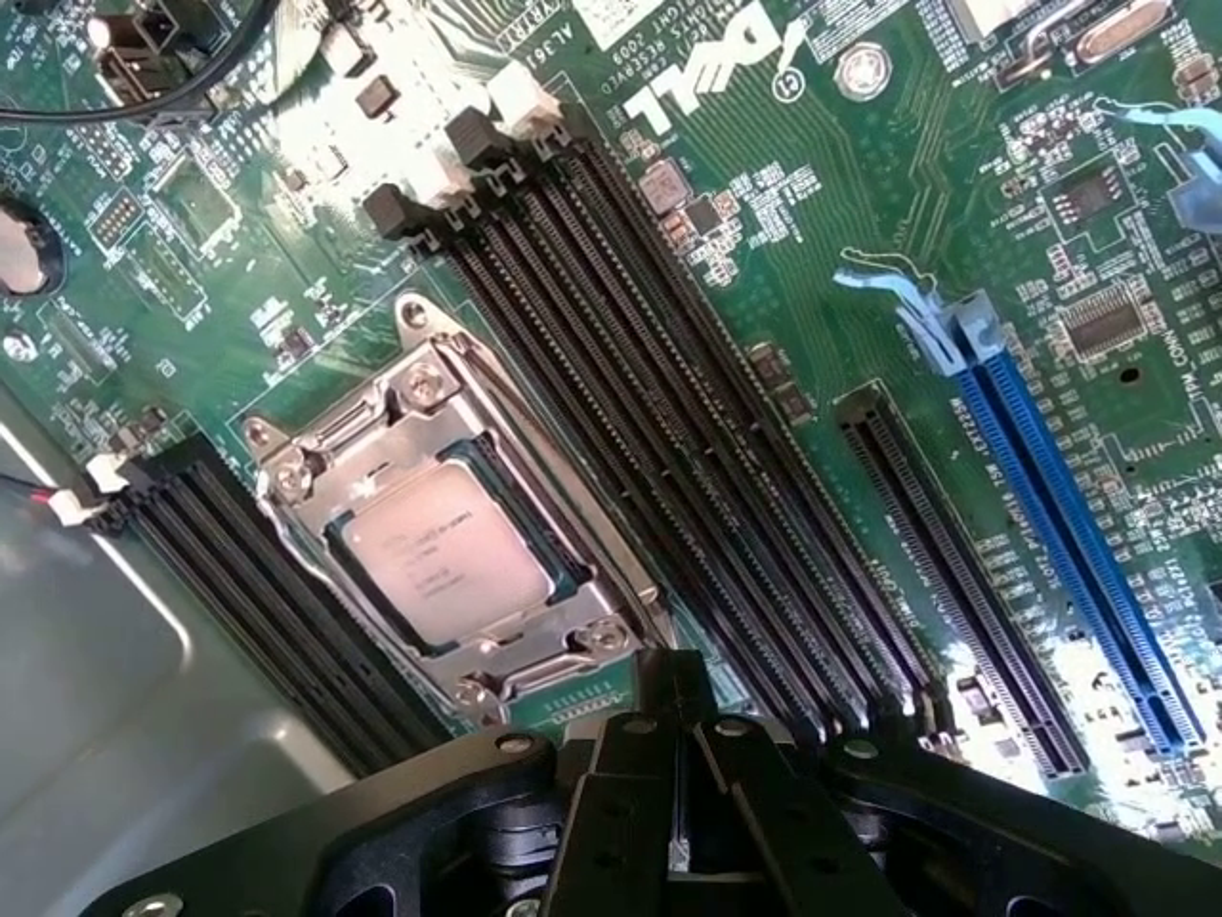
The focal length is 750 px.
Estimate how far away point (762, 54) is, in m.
0.12
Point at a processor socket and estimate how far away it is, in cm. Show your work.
Location: (426, 497)
Opposite edges: (349, 398), (564, 678)
Size in the image = sqrt((564 - 349)^2 + (678 - 398)^2) = 353 px
Physical size ≈ 8.2 cm
Depth = focal length * physical size / size in the image = 750 * 8.2 / 353 = 17.4 cm
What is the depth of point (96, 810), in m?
0.18
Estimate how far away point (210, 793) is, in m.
0.20
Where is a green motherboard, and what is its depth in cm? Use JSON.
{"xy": [854, 134], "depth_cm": 12.1}
